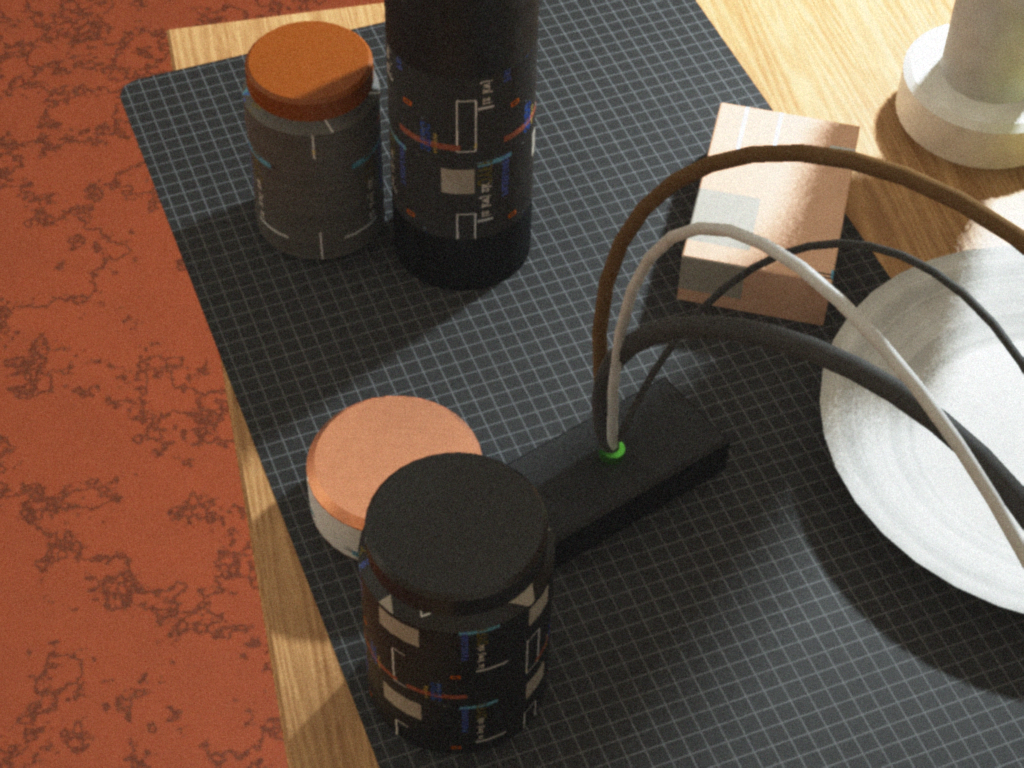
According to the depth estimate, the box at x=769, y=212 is one hundred six centimetres from the camera.
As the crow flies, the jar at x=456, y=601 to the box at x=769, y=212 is thirty-six centimetres.
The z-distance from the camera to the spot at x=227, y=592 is one hundred eighty-nine centimetres.
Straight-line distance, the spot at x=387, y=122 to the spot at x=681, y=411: twenty-nine centimetres.
